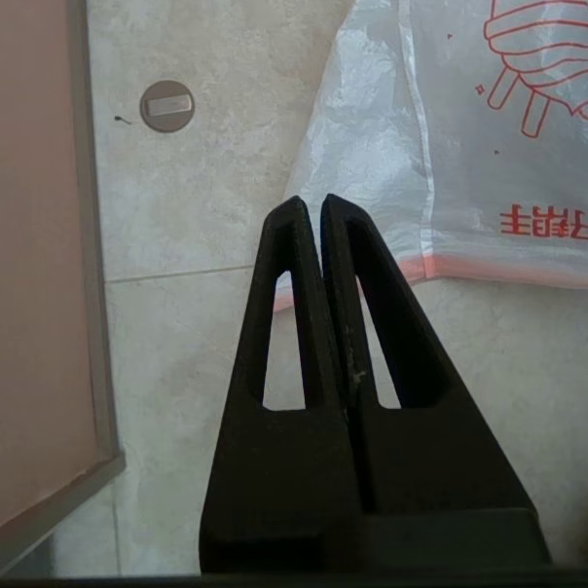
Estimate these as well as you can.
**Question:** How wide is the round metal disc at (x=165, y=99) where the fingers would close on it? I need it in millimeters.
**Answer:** 58mm

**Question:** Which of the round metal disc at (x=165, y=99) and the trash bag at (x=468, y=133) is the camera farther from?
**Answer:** the round metal disc

